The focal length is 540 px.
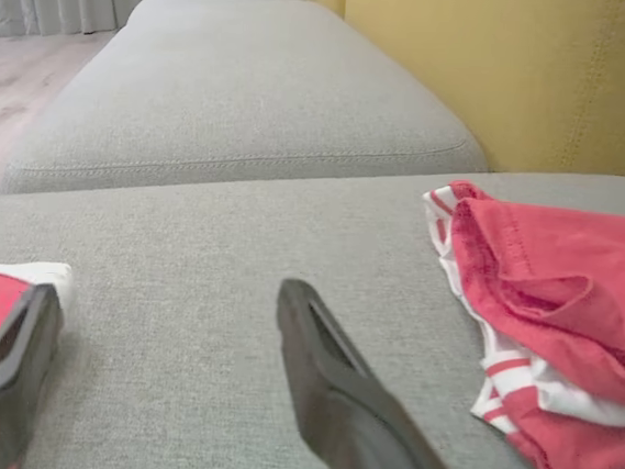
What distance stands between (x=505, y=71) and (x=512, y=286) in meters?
0.459

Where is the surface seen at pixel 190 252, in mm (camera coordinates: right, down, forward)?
(-69, 10, 308)

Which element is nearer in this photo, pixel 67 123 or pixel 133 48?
pixel 67 123

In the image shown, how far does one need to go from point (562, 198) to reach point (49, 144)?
1.599 ft

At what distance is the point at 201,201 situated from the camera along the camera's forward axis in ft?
1.268

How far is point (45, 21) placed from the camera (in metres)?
3.208

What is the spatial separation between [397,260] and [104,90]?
538mm

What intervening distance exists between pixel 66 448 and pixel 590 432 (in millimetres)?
183

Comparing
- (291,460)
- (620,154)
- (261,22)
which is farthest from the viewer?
(261,22)

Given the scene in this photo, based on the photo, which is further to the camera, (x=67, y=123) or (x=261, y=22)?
(x=261, y=22)

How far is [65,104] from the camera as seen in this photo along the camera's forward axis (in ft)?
2.204

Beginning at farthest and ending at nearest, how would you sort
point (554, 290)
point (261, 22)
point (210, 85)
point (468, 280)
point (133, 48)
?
1. point (261, 22)
2. point (133, 48)
3. point (210, 85)
4. point (468, 280)
5. point (554, 290)

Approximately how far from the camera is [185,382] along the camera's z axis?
218 mm

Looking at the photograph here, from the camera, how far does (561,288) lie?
0.236 meters

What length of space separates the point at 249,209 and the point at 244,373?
16.8 cm

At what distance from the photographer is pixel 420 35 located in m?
0.911

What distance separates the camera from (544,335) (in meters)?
0.222

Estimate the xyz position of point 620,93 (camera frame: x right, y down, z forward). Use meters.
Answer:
(0.260, -0.122, 0.557)

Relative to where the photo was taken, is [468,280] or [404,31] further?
[404,31]

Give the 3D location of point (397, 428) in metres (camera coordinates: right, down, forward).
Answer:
(0.011, 0.026, 0.076)

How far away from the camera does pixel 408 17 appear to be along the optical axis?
97.1 centimetres

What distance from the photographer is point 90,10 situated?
10.605ft

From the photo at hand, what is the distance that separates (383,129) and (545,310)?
15.99 inches
